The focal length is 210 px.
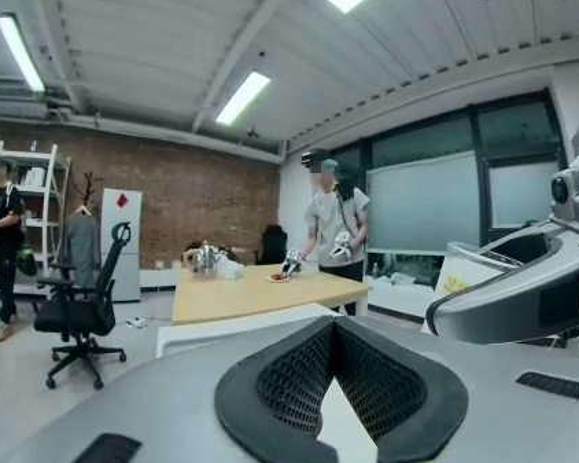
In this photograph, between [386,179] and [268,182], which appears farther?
[268,182]

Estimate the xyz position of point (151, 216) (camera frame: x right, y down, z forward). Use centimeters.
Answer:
(-228.6, -21.1, 322.5)

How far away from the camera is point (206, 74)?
2.102 meters

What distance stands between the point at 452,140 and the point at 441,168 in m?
0.393

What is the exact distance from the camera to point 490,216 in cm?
158.2

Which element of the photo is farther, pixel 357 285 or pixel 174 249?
pixel 174 249

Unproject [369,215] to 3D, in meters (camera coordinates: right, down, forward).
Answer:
(1.197, -0.240, 2.940)

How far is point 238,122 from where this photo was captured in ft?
10.914

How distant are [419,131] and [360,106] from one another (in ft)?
3.001

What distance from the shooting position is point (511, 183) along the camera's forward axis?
1.386m

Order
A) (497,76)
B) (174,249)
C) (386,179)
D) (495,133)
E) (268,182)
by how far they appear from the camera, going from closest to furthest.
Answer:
1. (497,76)
2. (495,133)
3. (386,179)
4. (174,249)
5. (268,182)

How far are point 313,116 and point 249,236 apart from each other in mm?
2520

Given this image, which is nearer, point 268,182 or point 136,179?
point 136,179

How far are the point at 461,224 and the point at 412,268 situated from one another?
2.800 feet

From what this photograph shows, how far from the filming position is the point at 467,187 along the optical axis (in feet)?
5.897

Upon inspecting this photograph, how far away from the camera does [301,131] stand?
3561 mm

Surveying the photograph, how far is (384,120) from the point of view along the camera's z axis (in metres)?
2.375

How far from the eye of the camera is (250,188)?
410.3 cm

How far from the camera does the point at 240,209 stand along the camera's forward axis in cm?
402.9

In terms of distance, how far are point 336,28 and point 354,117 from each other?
4.651 feet

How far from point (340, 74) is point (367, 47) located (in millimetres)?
501

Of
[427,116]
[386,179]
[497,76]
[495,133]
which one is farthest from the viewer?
[386,179]

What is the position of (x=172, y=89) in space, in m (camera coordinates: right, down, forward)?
(-1.676, -1.855, 2.354)
